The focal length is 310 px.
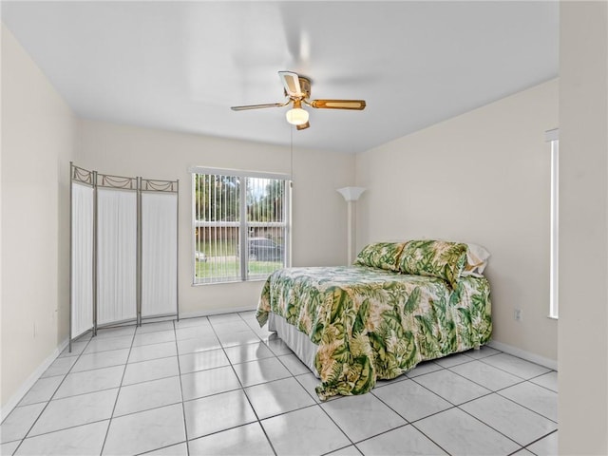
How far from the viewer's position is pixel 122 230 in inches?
146

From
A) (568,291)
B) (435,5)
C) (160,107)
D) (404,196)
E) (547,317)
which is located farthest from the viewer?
(404,196)

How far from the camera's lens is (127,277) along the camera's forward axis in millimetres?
3762

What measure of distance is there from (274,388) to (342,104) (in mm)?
2359

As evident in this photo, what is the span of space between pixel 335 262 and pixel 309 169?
65.0 inches

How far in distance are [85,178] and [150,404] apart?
8.72 ft

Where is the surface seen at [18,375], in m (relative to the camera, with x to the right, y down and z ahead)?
(-2.03, 1.05, 2.18)

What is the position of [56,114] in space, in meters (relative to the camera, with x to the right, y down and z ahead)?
(-2.34, -1.07, 2.91)

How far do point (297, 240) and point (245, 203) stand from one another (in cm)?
103

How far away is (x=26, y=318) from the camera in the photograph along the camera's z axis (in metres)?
2.29

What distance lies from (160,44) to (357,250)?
4016mm

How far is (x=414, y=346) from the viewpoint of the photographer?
2604mm

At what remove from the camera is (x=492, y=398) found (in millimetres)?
2217

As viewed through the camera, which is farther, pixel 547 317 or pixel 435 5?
pixel 547 317

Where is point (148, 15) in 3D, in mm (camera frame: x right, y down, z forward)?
(-973, -1330, 1925)

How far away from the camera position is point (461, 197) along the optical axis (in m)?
3.53

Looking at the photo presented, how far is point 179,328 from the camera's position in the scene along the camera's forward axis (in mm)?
3797

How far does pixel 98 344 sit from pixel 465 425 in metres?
3.47

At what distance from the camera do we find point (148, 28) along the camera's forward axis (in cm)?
204

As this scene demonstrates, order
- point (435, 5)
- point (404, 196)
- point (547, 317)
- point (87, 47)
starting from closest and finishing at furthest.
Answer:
point (435, 5) < point (87, 47) < point (547, 317) < point (404, 196)

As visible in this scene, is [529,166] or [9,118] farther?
[529,166]

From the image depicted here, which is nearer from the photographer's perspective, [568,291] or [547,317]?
[568,291]

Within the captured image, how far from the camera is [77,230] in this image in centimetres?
311
